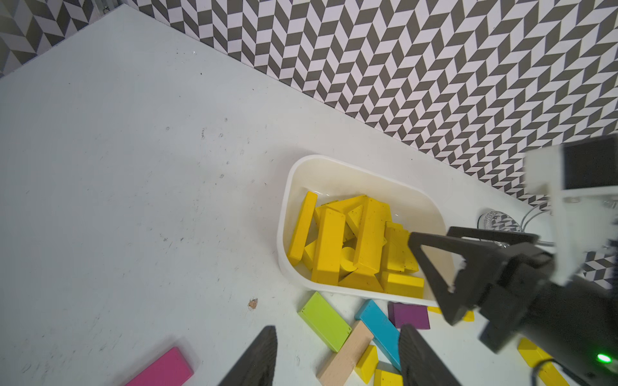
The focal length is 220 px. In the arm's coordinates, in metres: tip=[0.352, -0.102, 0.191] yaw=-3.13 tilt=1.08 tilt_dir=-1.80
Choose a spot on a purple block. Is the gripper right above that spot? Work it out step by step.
Purple block: at (409, 316)
Spot straight below the gripper: (262, 341)
Error right in the image ~ 0.194 m
Error up in the image ~ 0.030 m
Image right, in the arm's axes = (cos(yaw), sin(yaw)) = (cos(-3.13), sin(-3.13)) = (-1.000, -0.012)
Image up, in the arm's axes = (-sin(yaw), cos(yaw)) = (0.012, -1.000)
Move = error right * image right + error up * image up = 0.194 * (-1.000, -0.012) + 0.030 * (0.012, -1.000) = (-0.194, -0.032) m
Goal = tip + move = (0.352, -0.102) + (-0.194, -0.032) = (0.158, -0.134) m
Length of the move = sqrt((-0.194)**2 + (-0.032)**2) = 0.197 m
Lined up (within 0.02 m)? 0.197 >= 0.02, so no
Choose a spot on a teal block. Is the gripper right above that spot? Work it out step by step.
Teal block: at (379, 322)
Spot straight below the gripper: (262, 341)
Error right in the image ~ 0.143 m
Error up in the image ~ 0.020 m
Image right, in the arm's axes = (cos(yaw), sin(yaw)) = (cos(-3.13), sin(-3.13)) = (-1.000, -0.012)
Image up, in the arm's axes = (-sin(yaw), cos(yaw)) = (0.012, -1.000)
Move = error right * image right + error up * image up = 0.143 * (-1.000, -0.012) + 0.020 * (0.012, -1.000) = (-0.143, -0.022) m
Goal = tip + move = (0.352, -0.102) + (-0.143, -0.022) = (0.209, -0.124) m
Length of the move = sqrt((-0.143)**2 + (-0.022)**2) = 0.145 m
Lined up (within 0.02 m)? 0.145 >= 0.02, so no
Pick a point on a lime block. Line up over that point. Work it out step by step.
Lime block: at (324, 320)
Spot straight below the gripper: (262, 341)
Error right in the image ~ 0.067 m
Error up in the image ~ 0.019 m
Image right, in the arm's axes = (cos(yaw), sin(yaw)) = (cos(-3.13), sin(-3.13)) = (-1.000, -0.012)
Image up, in the arm's axes = (-sin(yaw), cos(yaw)) = (0.012, -1.000)
Move = error right * image right + error up * image up = 0.067 * (-1.000, -0.012) + 0.019 * (0.012, -1.000) = (-0.067, -0.020) m
Goal = tip + move = (0.352, -0.102) + (-0.067, -0.020) = (0.285, -0.122) m
Length of the move = sqrt((-0.067)**2 + (-0.020)**2) = 0.070 m
Lined up before the move (within 0.02 m)? 0.070 >= 0.02, so no
